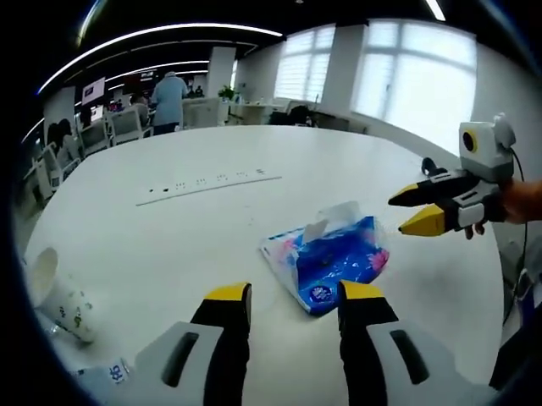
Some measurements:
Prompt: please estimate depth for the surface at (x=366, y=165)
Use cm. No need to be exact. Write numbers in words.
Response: fifty-six centimetres

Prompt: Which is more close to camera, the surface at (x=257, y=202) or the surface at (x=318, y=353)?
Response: the surface at (x=318, y=353)

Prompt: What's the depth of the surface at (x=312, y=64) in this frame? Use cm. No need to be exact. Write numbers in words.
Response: two hundred sixty-two centimetres

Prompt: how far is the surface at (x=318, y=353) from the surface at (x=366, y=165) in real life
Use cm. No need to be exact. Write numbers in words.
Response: fifty-seven centimetres

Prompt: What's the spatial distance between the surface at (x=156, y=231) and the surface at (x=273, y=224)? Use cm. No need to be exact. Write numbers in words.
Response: seventeen centimetres

